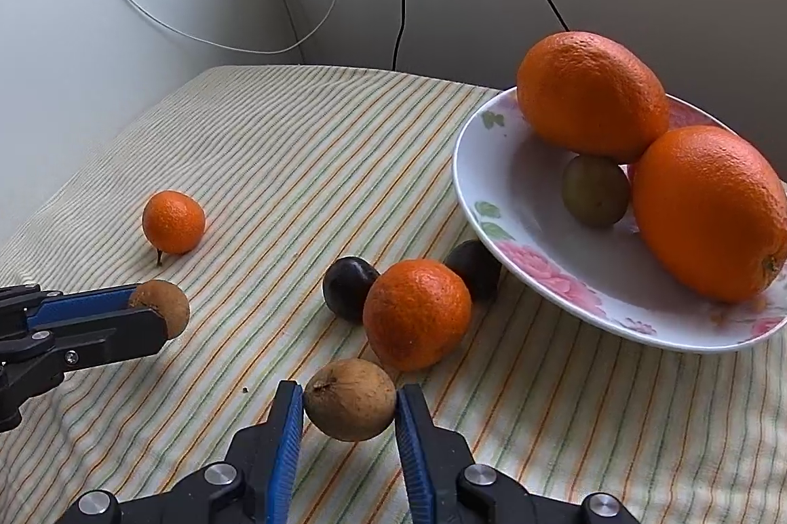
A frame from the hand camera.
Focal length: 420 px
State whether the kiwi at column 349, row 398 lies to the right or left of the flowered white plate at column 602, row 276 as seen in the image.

Left

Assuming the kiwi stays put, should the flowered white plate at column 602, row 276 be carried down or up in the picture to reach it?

Down

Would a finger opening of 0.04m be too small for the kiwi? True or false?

False

